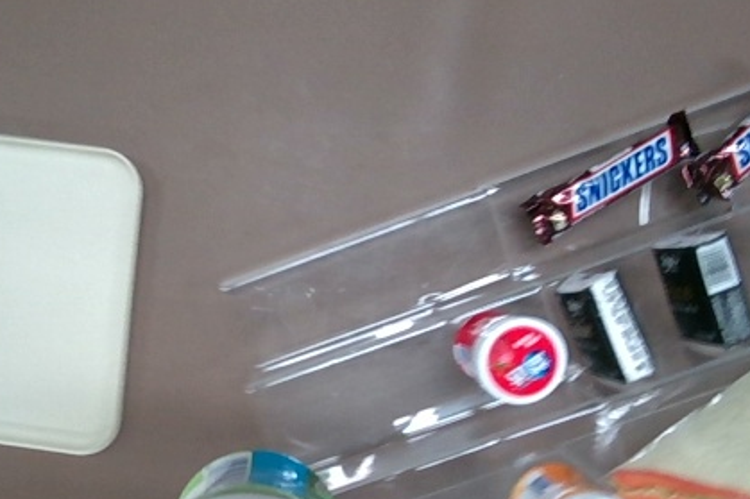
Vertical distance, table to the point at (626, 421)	132 millimeters
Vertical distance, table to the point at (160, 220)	0 millimeters
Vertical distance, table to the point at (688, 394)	140 millimeters
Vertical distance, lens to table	597 millimeters
